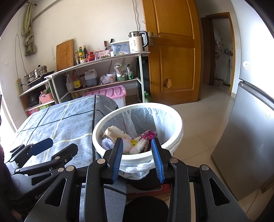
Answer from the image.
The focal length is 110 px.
Distance from pixel (89, 75) to the white trash bin at (173, 141), in mm? Reply in plain English.

The 3D distance between the white trash bin at (173, 141) and pixel (89, 75) comes to 1294 mm.

From the camera, how far is pixel (129, 76), in mm? Reply in plain English.

In this image, the depth of pixel (129, 76) is roughly 1261 mm.

distance camera the white trash bin at (173, 141)
Use mm. Reply in plain English.

Seen from the camera, the white trash bin at (173, 141) lies at a depth of 189 mm.

So is pixel (126, 173) further from the camera than 300 mm, would you say?

No.

Pixel (57, 128) is it farther from camera than pixel (89, 75)?

No.

Which is the more distant of pixel (214, 62) and pixel (159, 172)? Reply in plain English.

Between pixel (214, 62) and pixel (159, 172), the more distant from the lens is pixel (214, 62).

what is distance of pixel (161, 43) to the camera
Use mm. Reply in plain English.

The camera sees pixel (161, 43) at a depth of 956 mm.

